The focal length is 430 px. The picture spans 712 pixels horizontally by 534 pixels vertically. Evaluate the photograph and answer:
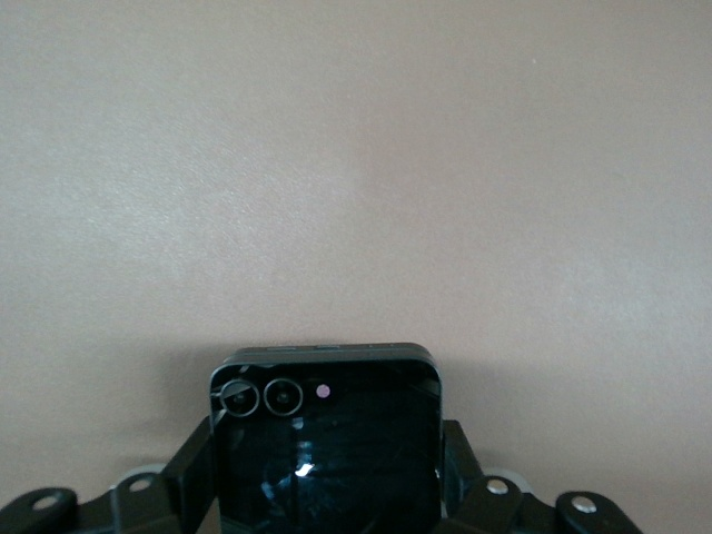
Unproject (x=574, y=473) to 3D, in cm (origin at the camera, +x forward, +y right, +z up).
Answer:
(17.9, 9.0, -8.5)

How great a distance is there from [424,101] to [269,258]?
8.9cm

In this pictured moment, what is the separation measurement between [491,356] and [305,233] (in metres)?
0.090

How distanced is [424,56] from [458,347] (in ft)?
0.392

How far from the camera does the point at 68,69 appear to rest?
0.152 m

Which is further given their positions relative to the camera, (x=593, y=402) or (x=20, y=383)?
(x=593, y=402)

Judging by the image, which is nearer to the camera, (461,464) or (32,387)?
(461,464)

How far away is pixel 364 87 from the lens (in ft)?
0.560

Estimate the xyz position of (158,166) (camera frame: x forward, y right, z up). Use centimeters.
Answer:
(15.6, -7.3, 3.8)

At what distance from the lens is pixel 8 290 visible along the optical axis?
0.146 meters

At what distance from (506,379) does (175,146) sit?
0.158 metres

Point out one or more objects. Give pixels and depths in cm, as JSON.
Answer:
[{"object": "black flip phone", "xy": [325, 445], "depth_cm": 12.8}]

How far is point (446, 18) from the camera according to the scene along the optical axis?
0.584 ft

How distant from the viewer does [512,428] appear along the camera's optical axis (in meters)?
0.175

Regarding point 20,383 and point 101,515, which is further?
point 20,383

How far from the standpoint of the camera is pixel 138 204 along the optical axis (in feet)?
0.507

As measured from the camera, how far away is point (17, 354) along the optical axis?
0.146 meters

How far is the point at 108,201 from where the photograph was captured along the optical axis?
153 mm
